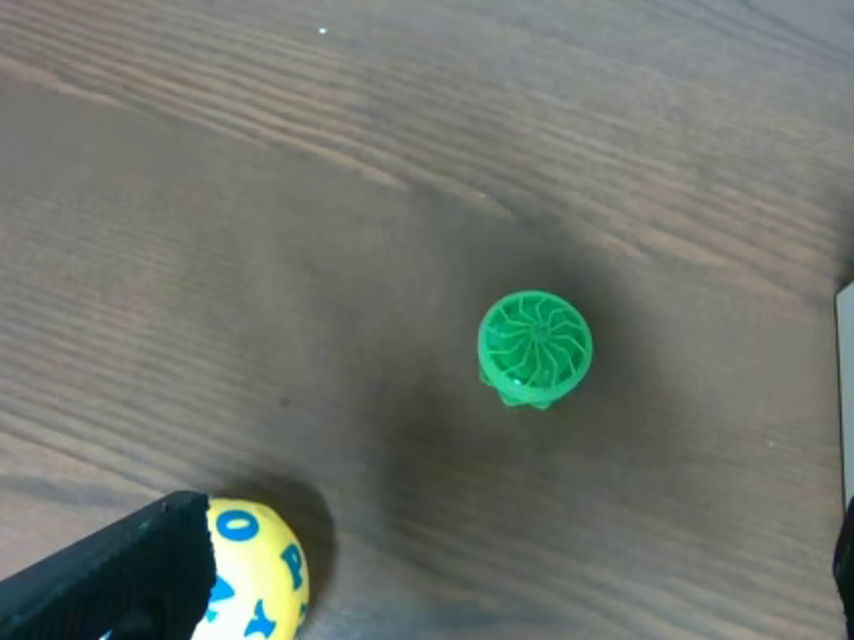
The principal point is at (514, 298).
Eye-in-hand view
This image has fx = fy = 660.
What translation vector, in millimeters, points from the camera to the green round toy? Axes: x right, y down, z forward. (9, 17, 295)
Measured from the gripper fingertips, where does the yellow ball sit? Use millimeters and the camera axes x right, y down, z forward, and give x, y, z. (-82, 68, 109)
